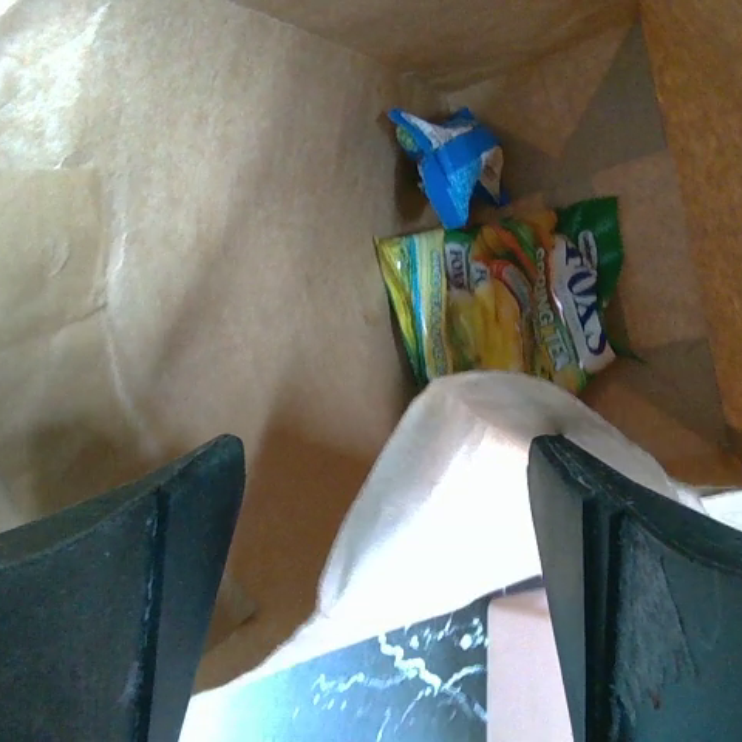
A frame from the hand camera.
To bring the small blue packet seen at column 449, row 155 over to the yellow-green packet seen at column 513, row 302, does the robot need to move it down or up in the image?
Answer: down
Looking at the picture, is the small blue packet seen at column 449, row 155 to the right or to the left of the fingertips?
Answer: right
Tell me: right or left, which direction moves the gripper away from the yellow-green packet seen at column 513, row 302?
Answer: left
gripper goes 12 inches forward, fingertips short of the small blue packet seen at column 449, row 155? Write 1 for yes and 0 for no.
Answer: 0
